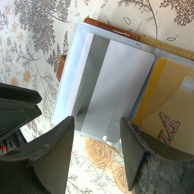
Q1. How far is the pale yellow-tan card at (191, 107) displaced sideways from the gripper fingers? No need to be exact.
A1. Right by 0.06 m.

